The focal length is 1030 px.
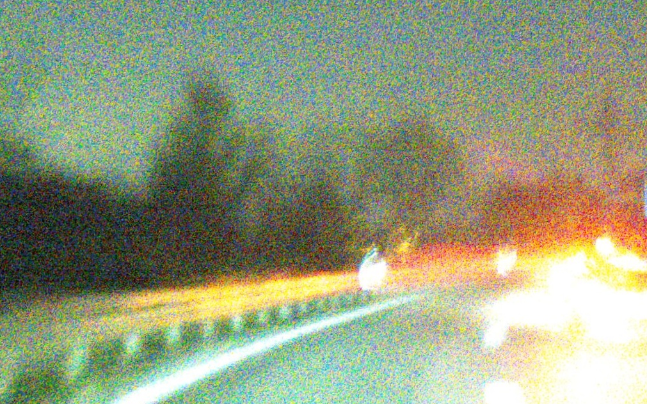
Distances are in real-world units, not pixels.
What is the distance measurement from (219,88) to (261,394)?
31735 mm

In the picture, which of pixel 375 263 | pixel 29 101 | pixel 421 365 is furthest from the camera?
pixel 375 263

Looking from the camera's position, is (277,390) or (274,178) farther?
(274,178)

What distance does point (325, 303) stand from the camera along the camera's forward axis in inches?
1123

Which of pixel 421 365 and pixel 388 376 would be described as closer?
pixel 388 376

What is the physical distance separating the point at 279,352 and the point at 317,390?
417 cm

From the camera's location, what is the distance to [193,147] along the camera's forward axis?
41864 mm

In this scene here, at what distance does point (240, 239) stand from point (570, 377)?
21.9 m

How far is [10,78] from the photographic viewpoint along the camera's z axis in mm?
27354

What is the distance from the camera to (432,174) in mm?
63965

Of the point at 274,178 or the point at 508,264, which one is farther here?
the point at 508,264

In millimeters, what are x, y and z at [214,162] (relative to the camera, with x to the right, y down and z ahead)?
(-4172, -1430, 40580)

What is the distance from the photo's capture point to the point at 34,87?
27.5 m

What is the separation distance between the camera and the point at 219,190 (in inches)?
1448

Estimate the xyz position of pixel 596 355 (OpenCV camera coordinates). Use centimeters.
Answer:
(434, 234, 1611)

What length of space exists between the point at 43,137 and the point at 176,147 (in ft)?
43.3

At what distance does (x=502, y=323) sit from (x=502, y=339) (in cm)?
439

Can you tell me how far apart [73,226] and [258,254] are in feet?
22.7

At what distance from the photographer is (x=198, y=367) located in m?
13.9

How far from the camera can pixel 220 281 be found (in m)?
30.9

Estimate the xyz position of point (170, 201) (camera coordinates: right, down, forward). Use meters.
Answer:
(-4.48, 0.01, 31.16)

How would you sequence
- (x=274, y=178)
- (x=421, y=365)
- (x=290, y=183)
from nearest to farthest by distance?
(x=421, y=365) → (x=274, y=178) → (x=290, y=183)

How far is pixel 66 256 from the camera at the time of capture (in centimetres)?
3195
